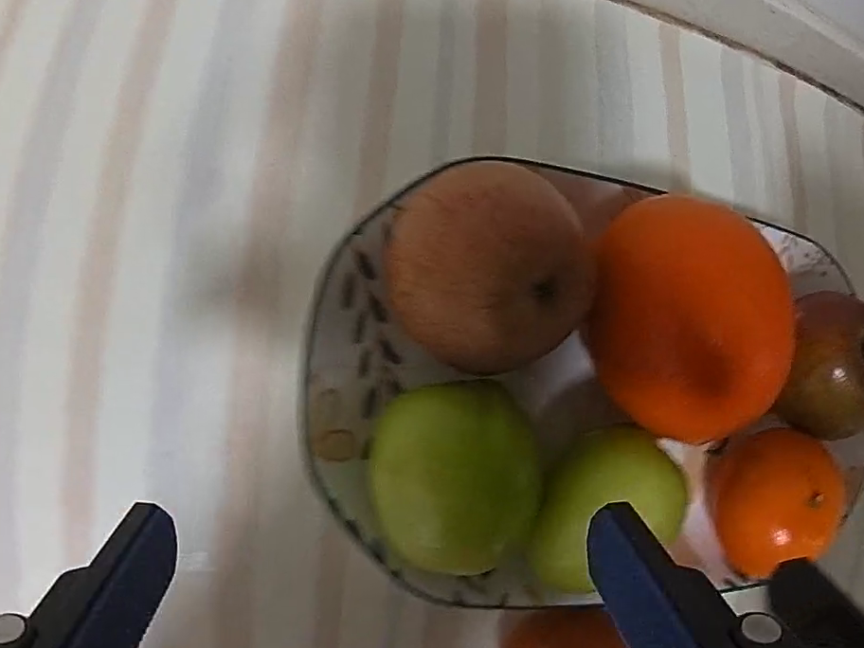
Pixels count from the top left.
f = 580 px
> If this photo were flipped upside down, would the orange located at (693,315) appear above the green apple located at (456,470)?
No.
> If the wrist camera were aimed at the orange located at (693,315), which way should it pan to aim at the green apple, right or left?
Left.
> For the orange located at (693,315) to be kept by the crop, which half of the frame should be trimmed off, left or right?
Left.
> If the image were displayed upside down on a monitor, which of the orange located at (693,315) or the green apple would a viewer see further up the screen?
The green apple.
